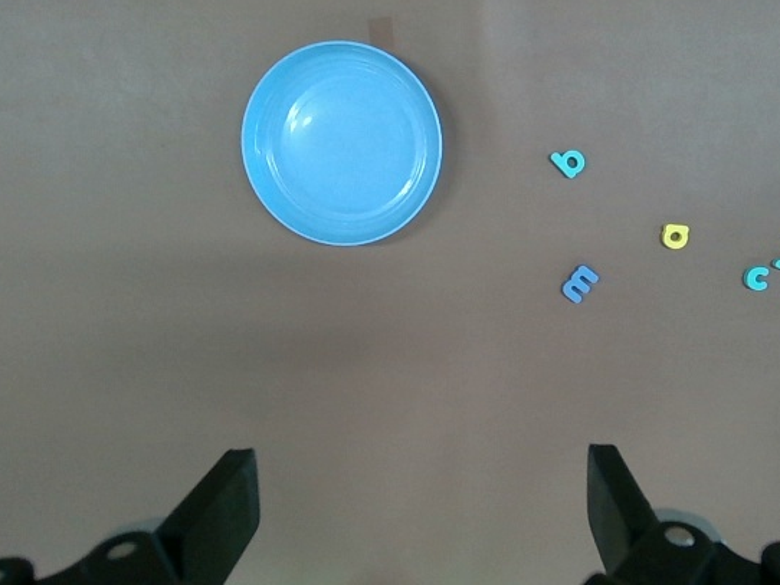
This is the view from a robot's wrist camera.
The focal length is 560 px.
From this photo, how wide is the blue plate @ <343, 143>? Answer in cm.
About 19 centimetres.

